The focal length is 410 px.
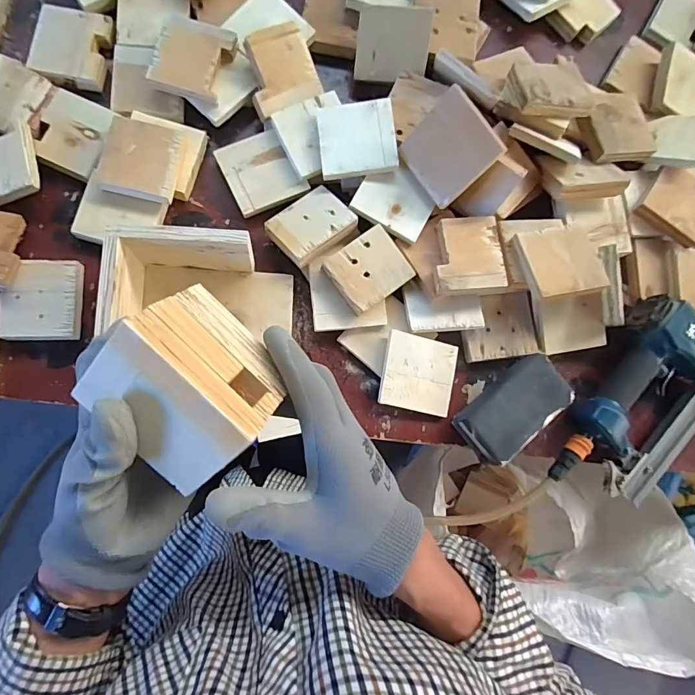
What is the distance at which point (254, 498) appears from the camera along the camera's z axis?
0.222 meters

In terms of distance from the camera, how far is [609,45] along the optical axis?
0.645m

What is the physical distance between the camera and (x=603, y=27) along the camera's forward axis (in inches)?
24.95

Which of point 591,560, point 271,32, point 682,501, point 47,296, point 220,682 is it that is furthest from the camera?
point 682,501

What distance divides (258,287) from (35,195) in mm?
284

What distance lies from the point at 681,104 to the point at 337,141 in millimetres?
486

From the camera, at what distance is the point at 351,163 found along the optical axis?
50.2 cm

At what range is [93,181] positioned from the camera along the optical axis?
0.483 m

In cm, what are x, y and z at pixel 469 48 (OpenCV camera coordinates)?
(15.3, -38.4, 57.6)

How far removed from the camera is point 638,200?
58.3cm

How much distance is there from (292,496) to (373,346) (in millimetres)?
304

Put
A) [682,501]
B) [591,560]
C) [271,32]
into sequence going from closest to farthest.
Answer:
[271,32] → [591,560] → [682,501]

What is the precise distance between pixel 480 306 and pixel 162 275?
386mm

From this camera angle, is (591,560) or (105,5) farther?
(591,560)

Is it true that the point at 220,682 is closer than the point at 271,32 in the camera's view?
Yes

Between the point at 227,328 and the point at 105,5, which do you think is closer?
the point at 227,328

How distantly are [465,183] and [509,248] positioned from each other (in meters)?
0.100

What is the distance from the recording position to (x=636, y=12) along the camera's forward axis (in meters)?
0.663

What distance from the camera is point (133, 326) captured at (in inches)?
8.02

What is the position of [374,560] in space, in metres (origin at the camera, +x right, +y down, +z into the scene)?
(0.015, 0.128, 0.241)

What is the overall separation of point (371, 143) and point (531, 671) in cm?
52.7

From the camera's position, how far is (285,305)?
0.503m

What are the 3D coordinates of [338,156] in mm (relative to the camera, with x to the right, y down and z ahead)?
(-15, -223, 505)
